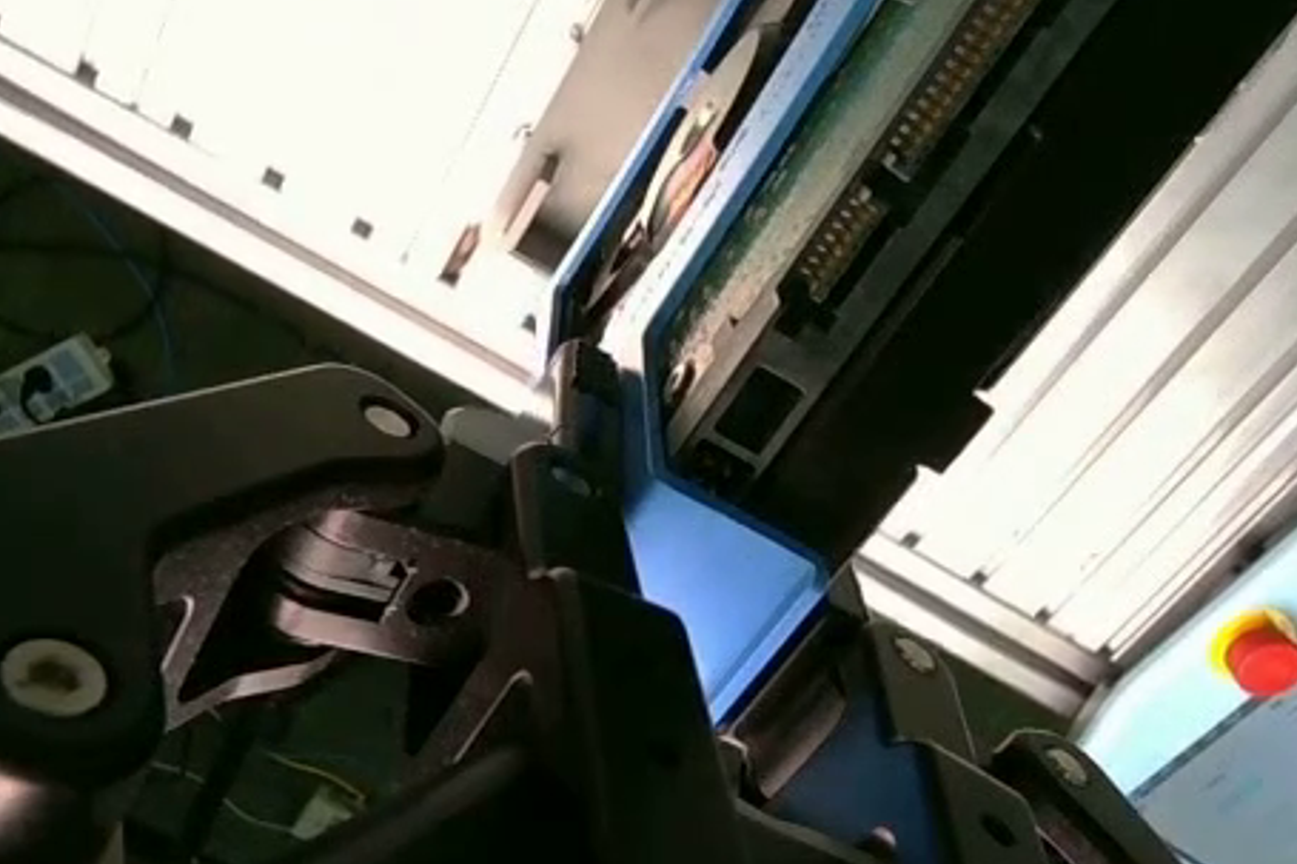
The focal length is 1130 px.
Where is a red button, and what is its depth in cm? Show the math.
Position in the image: (1267, 660)
Edges: (1245, 629), (1286, 691)
Span in pixels = √((1286 - 1245)² + (691 - 629)²) = 74 px
Actual span ≈ 3.1 cm
Distance from the camera = focal length × actual span / span in pixels = 1130 × 3.1 / 74 = 47.3 cm
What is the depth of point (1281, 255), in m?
0.45
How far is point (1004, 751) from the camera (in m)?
0.13
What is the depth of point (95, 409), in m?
1.39
